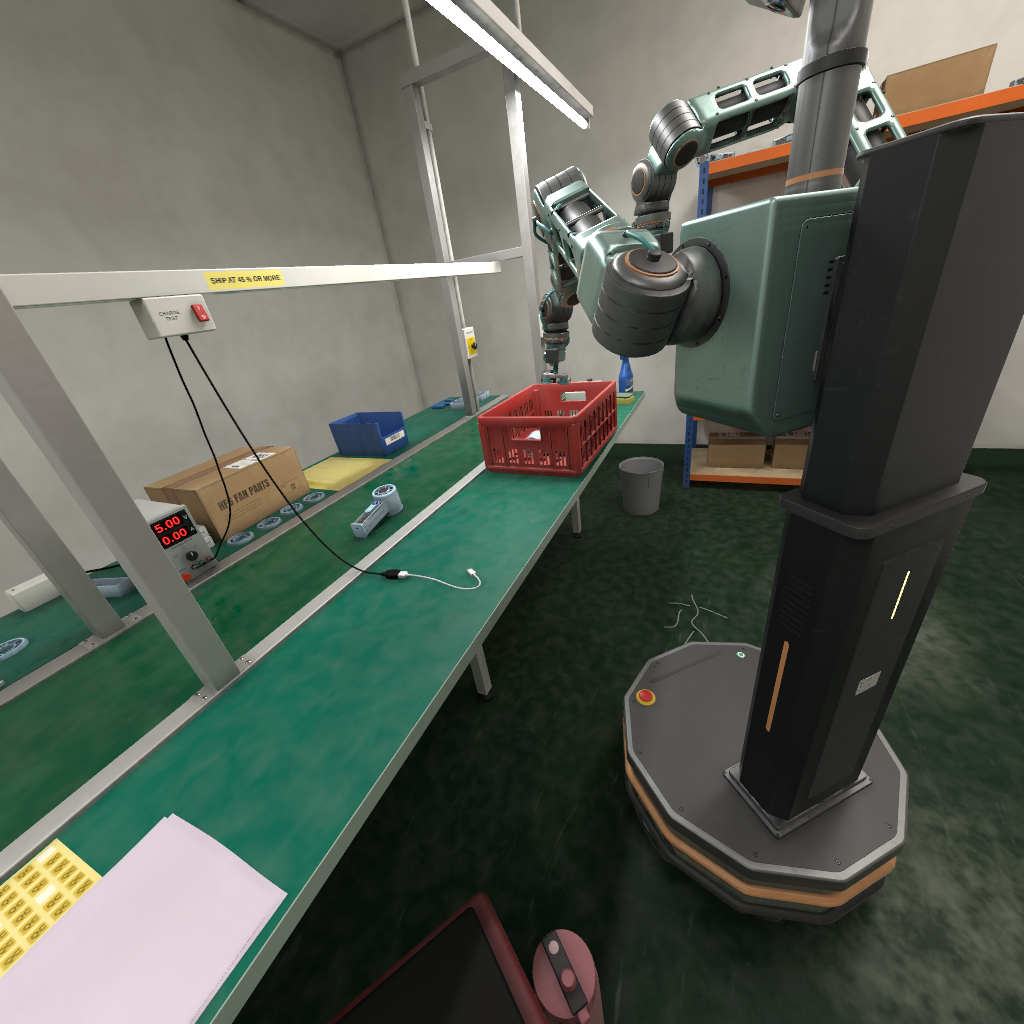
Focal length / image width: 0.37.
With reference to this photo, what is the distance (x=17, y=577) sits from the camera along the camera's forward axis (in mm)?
1615

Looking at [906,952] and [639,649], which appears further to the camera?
[639,649]

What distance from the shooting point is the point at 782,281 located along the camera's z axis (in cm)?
46.9

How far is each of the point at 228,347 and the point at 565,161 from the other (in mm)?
2170

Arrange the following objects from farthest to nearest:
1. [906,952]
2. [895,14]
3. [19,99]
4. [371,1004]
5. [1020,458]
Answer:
[1020,458]
[895,14]
[19,99]
[906,952]
[371,1004]

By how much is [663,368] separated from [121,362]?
2.867m

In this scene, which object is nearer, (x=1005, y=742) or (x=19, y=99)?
(x=1005, y=742)

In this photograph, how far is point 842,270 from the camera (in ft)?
1.510

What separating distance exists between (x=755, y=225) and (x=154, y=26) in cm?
293.5

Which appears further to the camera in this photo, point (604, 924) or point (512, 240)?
point (512, 240)

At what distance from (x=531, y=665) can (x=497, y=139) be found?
298.4 cm

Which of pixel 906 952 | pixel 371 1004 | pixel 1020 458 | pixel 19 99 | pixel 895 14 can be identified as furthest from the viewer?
pixel 1020 458

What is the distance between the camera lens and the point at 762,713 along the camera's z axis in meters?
0.735

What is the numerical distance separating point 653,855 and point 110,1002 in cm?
101.6

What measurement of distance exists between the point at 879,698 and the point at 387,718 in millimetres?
789

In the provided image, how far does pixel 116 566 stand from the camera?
40.63 inches

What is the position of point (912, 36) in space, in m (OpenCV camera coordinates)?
(1.668, -1.981, 1.746)

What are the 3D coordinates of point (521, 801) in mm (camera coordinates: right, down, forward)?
(26, 786, 1139)

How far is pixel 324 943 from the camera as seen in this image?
3.072 ft

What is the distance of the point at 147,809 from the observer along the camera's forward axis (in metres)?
0.486

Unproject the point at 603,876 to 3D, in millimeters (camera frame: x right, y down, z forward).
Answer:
(212, 845, 972)

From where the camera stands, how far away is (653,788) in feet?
2.912

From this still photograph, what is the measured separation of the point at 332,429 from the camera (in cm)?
155.8
